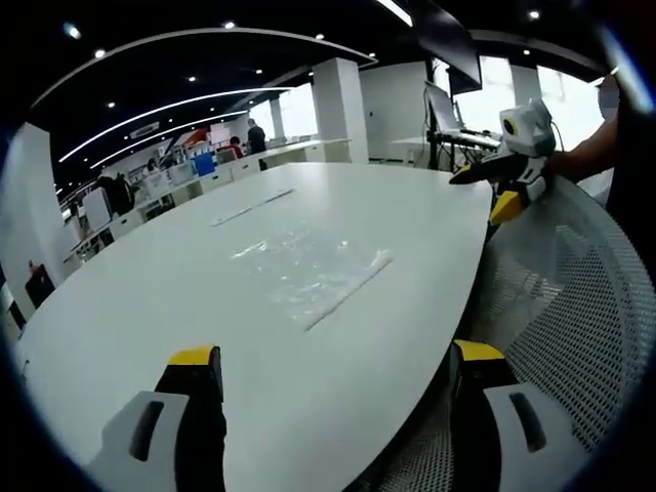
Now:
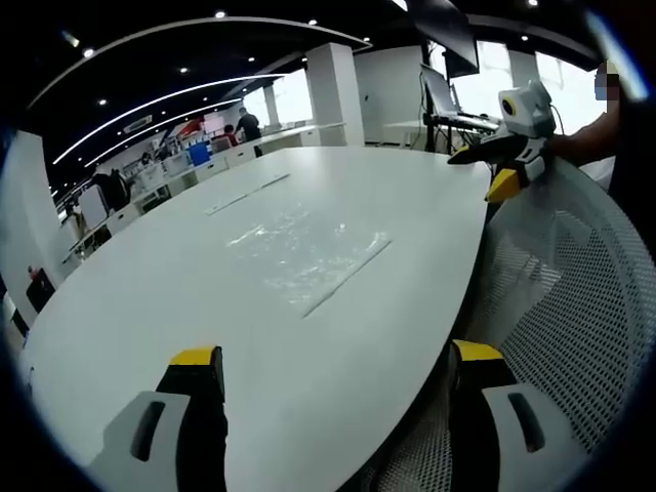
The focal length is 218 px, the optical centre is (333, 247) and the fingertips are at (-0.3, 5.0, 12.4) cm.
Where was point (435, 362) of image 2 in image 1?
[433, 375]
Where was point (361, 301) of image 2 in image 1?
[361, 318]
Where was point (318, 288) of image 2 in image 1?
[320, 304]
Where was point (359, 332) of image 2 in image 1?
[359, 348]
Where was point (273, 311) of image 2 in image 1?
[275, 324]
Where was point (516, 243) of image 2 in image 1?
[516, 260]
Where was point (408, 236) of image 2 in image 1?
[409, 255]
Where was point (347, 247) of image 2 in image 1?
[350, 265]
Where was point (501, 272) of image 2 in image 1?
[501, 289]
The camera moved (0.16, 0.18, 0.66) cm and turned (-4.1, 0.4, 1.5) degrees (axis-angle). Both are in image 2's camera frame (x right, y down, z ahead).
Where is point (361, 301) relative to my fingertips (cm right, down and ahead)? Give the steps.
Match in image 1: (361, 318)
Lens distortion: small
Corrected for the turn = (361, 318) rotated by (4.1, -0.4, -1.5) degrees = (361, 300)
Disparity in y = 300 - 301 = -1 px, too small to triangulate
Depth ≈ 22.7 cm
Right of the camera ≈ 2.9 cm
Down from the camera ≈ 5.9 cm
Offset = (right, down, depth) - fingertips = (2.9, 5.9, 22.7) - (-0.3, 5.0, 12.4) = (3.2, 0.9, 10.3) cm
Would the fingertips close on that exact spot? no
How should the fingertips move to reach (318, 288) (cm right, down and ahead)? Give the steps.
Match in image 1: (320, 304)
Lens distortion: small
Corrected for the turn = (320, 304) rotated by (4.1, -0.4, -1.5) degrees = (320, 288)
Disparity in x = 320 - 318 = 2 px, too small to triangulate
Depth ≈ 25.2 cm
Right of the camera ≈ -1.8 cm
Down from the camera ≈ 4.9 cm
Offset = (right, down, depth) - fingertips = (-1.8, 4.9, 25.2) - (-0.3, 5.0, 12.4) = (-1.5, -0.1, 12.8) cm
Would the fingertips close on that exact spot? no
